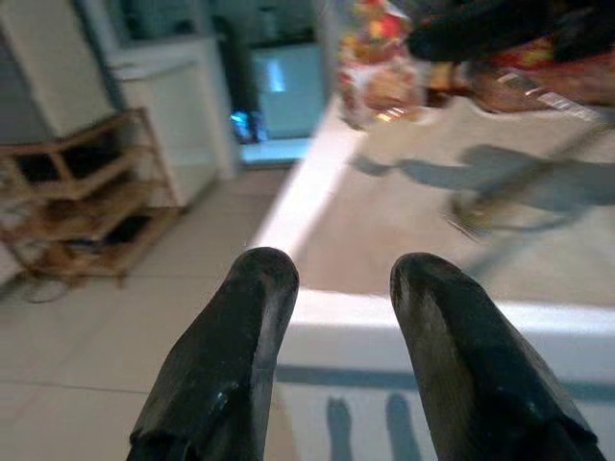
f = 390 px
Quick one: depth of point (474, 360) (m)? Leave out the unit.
0.062
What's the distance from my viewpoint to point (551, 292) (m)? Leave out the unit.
0.200
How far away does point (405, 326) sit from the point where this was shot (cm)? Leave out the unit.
9.6
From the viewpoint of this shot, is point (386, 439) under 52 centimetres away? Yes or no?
yes
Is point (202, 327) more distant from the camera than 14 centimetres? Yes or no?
no
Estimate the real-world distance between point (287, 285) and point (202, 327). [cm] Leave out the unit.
3.4
